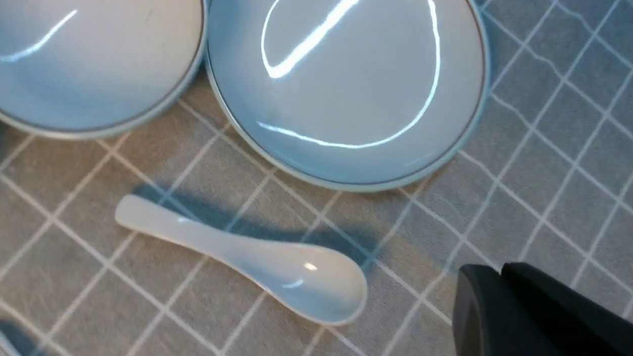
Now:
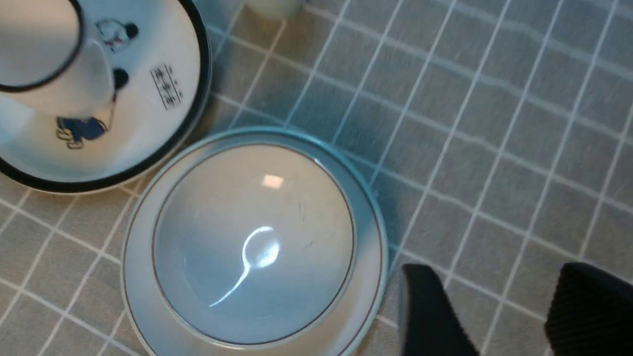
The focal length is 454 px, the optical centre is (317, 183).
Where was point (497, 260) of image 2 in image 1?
[573, 133]
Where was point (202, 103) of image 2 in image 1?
out of view
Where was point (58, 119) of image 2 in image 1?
out of view
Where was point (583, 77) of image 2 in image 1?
out of view
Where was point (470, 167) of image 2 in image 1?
[571, 39]
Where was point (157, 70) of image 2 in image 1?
out of view
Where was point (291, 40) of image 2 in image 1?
out of view
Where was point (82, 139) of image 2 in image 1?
out of view
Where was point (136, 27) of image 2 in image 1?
out of view
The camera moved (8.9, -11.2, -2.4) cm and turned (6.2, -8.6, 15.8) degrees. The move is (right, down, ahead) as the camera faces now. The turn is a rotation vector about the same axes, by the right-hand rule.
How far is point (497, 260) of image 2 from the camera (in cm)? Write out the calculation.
Same point in image 1: (573, 133)
Lens distortion: small
Corrected for the turn = (573, 133) rotated by (-6.2, 8.6, -15.8) degrees = (647, 96)
Shift in y = 96 - 260 = -164 px
Pixels from centre = 96 - 183 = -87 px
Depth = (focal length · move down - pixels from centre · move ahead) / shift = (454 · (-11.2) - (-87) · (-2.4)) / (-164) = (-5084.8 - 208.8) / (-164) = -5293.6 / (-164) = 32.3 cm
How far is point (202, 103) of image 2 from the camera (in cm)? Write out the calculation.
Same point in image 1: out of view, so can't triangulate
Depth ≈ 33.9 cm
